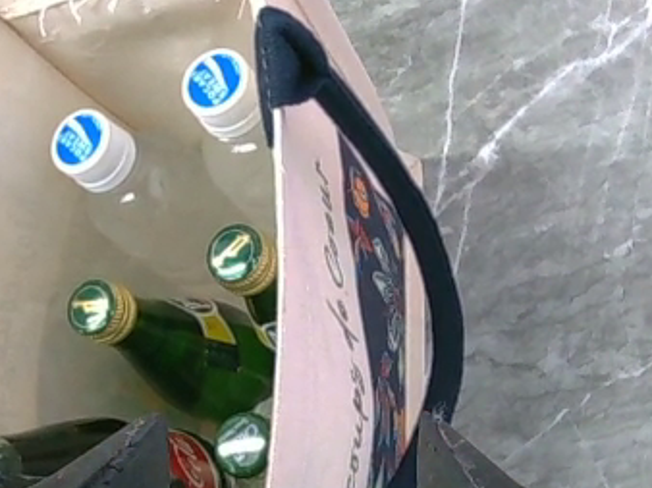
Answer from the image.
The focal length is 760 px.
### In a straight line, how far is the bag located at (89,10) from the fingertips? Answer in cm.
25.0

